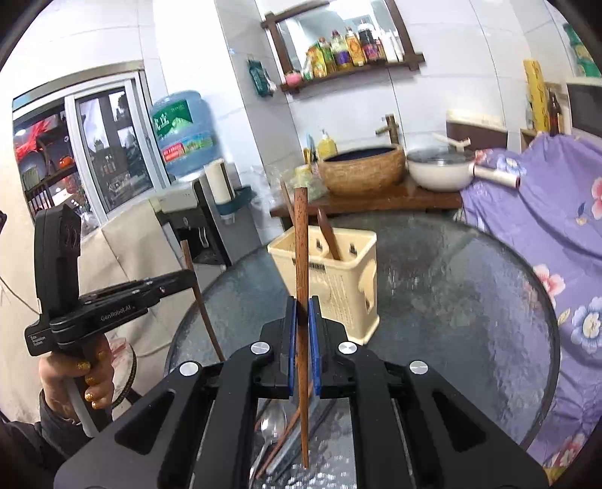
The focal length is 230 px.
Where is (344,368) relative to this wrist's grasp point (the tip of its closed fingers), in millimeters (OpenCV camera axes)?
(14, 7, -59)

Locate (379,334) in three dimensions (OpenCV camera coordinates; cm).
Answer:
(12.2, 14.2, 32.3)

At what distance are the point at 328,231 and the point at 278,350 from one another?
0.816 ft

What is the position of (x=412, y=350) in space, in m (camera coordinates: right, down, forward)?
(0.161, 0.155, 0.277)

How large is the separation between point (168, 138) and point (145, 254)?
0.555 metres

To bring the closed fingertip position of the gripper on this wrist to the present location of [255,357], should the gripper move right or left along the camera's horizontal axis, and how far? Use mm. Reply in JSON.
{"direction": "left", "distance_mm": 17}

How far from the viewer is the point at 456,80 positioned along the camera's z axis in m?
0.715

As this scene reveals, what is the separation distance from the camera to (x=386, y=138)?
1.050 metres

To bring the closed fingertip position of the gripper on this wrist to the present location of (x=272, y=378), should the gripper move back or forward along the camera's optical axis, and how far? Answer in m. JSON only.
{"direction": "back", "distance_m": 0.062}

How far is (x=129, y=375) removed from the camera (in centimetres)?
44.6

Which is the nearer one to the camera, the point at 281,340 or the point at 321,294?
the point at 281,340

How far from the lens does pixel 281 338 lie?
3.45 inches

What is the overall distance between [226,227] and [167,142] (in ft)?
1.570

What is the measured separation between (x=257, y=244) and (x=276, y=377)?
1.165 m

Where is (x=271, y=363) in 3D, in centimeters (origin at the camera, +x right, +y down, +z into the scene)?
(-1.0, 4.3, 7.4)

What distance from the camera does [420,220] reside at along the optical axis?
23.31 inches

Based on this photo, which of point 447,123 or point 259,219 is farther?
point 259,219

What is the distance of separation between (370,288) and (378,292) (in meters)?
0.123

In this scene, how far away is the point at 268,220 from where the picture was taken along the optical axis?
3.741 ft

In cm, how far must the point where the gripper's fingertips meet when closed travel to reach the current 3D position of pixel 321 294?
17.9

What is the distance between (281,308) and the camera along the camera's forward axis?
1.456 ft

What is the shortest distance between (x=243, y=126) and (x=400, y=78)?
31.64 inches

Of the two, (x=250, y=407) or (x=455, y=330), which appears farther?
(x=455, y=330)

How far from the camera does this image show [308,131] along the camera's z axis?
120.8 centimetres

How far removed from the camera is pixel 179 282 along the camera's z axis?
0.190 m

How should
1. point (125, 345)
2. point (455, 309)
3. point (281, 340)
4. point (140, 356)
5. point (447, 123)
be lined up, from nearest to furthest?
point (281, 340) → point (455, 309) → point (125, 345) → point (447, 123) → point (140, 356)

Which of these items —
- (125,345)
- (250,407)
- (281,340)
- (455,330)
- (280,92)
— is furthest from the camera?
(280,92)
